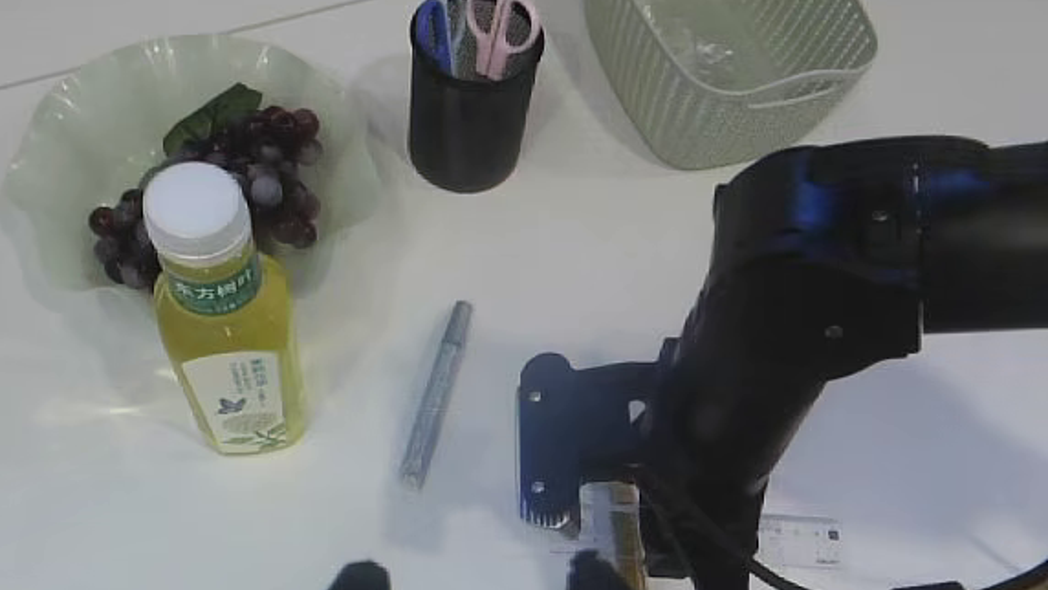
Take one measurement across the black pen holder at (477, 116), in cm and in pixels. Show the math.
Actual size ≈ 7.5 cm
Edge pixels: (412, 88), (533, 90)
Size in the image = √((533 - 412)² + (90 - 88)²) = 121 px
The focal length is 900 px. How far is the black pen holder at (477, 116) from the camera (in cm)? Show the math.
Distance = focal length · actual size / size in the image = 900 · 7.5 / 121 = 55.8 cm
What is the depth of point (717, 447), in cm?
36.2
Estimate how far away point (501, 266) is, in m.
0.602
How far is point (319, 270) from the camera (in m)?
0.573
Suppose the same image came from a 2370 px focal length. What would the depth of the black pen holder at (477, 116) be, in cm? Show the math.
Distance = focal length · actual size / size in the image = 2370 · 7.5 / 121 = 146.9 cm
